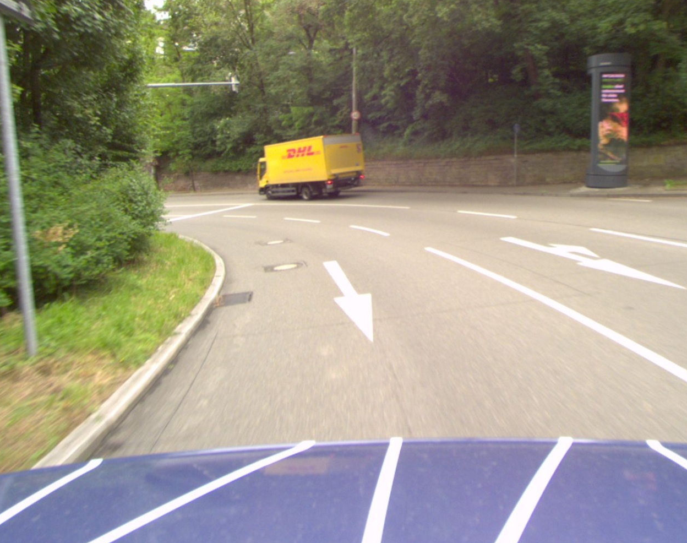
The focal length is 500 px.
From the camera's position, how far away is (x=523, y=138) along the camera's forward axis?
75.1 ft

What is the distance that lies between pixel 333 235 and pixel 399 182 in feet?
55.0

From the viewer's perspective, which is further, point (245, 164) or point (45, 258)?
point (245, 164)

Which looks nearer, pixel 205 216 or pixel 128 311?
pixel 128 311

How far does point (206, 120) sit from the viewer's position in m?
42.2

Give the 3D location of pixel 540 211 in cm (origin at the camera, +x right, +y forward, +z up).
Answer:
(619, 1498, 185)

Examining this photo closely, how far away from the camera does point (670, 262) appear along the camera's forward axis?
732 centimetres

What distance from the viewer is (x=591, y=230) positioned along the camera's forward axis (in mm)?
10825

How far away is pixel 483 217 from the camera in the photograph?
1494 cm

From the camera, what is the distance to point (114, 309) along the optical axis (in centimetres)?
665

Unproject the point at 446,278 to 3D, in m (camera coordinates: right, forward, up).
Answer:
(1.66, 7.89, -0.09)

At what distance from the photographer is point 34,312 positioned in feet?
20.4

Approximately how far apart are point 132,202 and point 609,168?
15.2 meters

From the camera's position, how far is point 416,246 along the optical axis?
11.2 meters

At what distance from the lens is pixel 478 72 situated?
29.9 metres

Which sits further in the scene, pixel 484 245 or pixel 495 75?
pixel 495 75

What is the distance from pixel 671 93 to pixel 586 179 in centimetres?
487

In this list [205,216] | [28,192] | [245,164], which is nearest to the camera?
[28,192]

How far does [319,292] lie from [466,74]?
25.0 meters

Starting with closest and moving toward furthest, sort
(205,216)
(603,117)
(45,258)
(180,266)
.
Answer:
(45,258) → (180,266) → (603,117) → (205,216)

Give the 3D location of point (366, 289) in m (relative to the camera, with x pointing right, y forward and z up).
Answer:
(0.40, 7.83, -0.25)

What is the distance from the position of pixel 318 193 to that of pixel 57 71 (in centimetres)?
1928

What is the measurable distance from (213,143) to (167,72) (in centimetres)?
933
